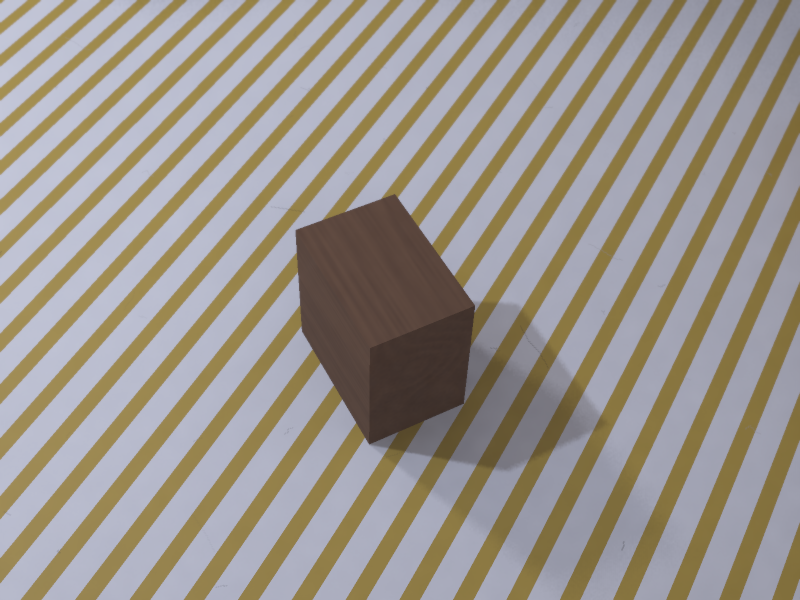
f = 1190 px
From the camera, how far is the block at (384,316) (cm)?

28.7

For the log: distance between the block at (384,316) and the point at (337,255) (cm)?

2.3

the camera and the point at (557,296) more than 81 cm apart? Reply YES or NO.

NO

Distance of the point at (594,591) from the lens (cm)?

28.9

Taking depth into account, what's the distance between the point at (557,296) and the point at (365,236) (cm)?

7.2

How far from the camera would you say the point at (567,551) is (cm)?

29.5

